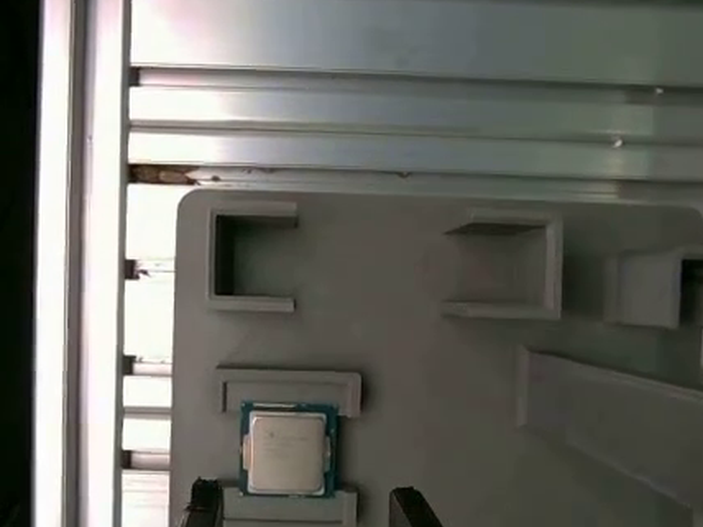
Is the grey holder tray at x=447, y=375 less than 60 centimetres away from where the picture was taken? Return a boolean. true
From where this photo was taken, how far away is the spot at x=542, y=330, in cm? approx. 27.6 centimetres
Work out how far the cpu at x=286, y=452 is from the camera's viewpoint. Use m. approx. 0.248 metres
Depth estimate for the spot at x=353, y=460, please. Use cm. approx. 26.4 centimetres
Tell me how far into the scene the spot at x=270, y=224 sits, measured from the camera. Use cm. approx. 25.4 centimetres
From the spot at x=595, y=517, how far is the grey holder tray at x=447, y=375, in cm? approx. 8.7 centimetres
